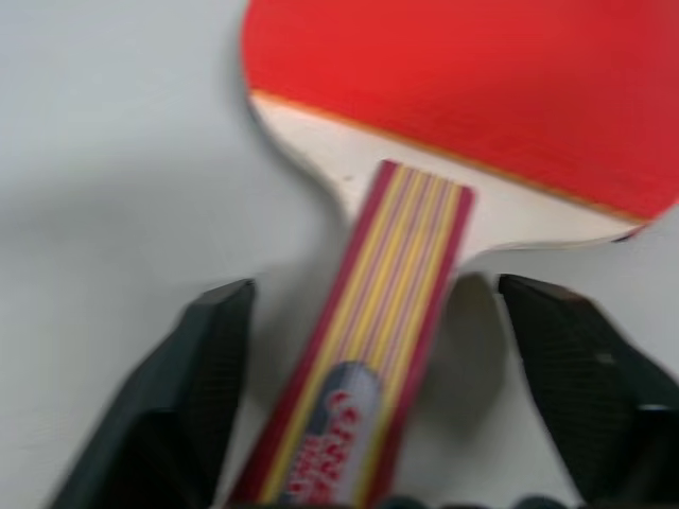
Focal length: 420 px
(1) What's the depth to the spot at pixel (530,368)?
A. 58mm
B. 86mm
Solution: B
(2) How far into the scene is the spot at pixel (363,369), counting from the camera?
A. 79mm
B. 112mm
Solution: A
(3) Tell me the distance from the camera to the spot at pixel (382,167).
A. 111mm
B. 462mm
C. 179mm
D. 288mm
Solution: A
(4) what is distance of the spot at pixel (181,355) to the camera
A. 66mm
B. 41mm
C. 25mm
D. 15mm
Solution: A
(5) What distance is the spot at pixel (476,226) from the camera at?
A. 227mm
B. 447mm
C. 115mm
D. 59mm
Solution: C
(6) Distance of the spot at pixel (368,303) from the lens?
A. 53mm
B. 87mm
Solution: B
(7) For this image, determine the depth of the spot at pixel (234,118).
A. 139mm
B. 367mm
C. 596mm
D. 226mm
Solution: A
